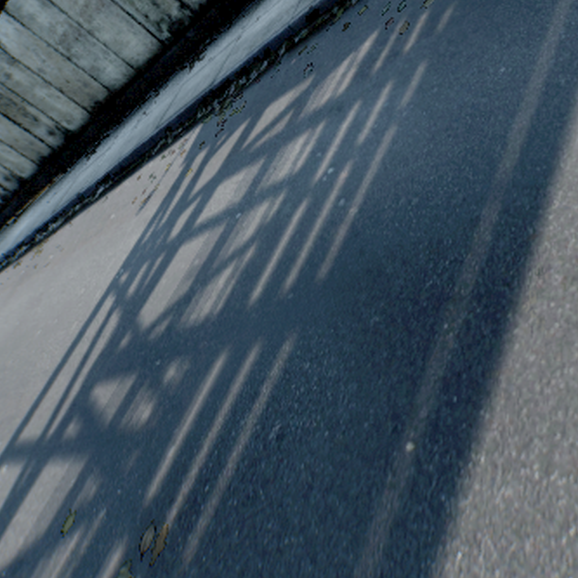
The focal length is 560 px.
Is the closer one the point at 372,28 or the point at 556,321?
the point at 556,321

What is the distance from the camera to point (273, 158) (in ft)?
16.8

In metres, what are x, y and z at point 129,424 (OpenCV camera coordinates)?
(-1.14, 0.93, 4.37)

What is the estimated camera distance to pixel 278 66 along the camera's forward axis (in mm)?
6762

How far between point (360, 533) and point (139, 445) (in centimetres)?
217

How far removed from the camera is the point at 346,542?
2.34 m

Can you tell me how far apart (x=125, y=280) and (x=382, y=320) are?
433cm

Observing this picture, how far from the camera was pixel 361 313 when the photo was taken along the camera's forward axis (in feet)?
9.71

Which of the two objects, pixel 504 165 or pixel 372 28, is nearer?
pixel 504 165

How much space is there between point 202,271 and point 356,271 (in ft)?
6.79

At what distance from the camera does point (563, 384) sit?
76.2 inches

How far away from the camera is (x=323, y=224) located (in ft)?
12.3

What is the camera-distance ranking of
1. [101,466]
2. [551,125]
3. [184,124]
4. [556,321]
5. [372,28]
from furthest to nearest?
1. [184,124]
2. [372,28]
3. [101,466]
4. [551,125]
5. [556,321]

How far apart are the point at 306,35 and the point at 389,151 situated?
384 cm

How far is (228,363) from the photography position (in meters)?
3.75

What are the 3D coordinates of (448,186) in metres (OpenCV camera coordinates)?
(0.88, -0.57, 2.93)

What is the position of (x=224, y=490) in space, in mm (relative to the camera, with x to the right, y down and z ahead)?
(-311, 983, 3097)

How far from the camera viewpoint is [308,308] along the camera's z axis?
337cm

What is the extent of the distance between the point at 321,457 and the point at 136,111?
11920 mm

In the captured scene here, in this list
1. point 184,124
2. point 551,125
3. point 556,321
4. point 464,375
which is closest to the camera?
point 556,321

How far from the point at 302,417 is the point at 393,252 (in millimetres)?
961

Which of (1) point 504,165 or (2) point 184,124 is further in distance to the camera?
(2) point 184,124

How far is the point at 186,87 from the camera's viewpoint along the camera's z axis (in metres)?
9.69
